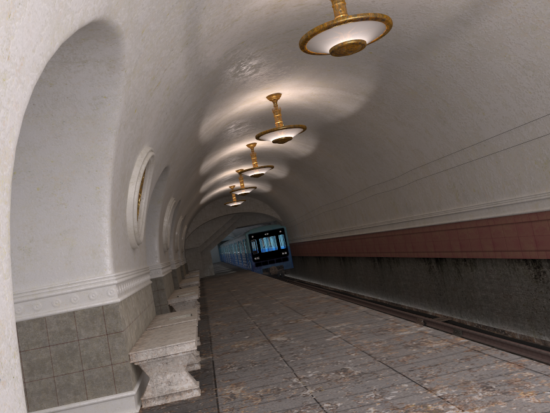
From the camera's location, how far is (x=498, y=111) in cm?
808

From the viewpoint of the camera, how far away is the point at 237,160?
18.1m

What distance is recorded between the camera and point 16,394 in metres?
2.21

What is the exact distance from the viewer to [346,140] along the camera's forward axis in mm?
13459

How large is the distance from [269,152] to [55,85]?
515 inches

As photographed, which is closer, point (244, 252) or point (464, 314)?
point (464, 314)

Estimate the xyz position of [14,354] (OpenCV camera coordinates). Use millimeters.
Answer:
(-1049, 594, 2248)

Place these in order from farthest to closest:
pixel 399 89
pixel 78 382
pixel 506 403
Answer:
pixel 399 89
pixel 78 382
pixel 506 403

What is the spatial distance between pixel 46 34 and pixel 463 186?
28.5 ft

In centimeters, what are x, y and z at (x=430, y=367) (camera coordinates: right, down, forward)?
(127, 132, 471)

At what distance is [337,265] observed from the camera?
68.6ft

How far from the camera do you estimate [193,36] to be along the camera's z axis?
5704 millimetres

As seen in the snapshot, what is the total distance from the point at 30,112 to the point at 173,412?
2.73m

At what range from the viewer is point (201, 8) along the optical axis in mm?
5232

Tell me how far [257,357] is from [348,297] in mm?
11073

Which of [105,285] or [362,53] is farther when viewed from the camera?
[362,53]

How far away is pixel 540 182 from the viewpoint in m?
7.92

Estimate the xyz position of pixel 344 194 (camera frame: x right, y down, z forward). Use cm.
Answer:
(211, -37, 1710)

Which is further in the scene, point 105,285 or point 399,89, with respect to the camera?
point 399,89

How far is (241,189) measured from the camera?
783 inches

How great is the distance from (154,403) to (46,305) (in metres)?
1.30

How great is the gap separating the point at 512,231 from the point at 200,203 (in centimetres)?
1810

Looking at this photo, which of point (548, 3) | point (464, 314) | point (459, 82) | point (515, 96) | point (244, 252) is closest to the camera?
point (548, 3)
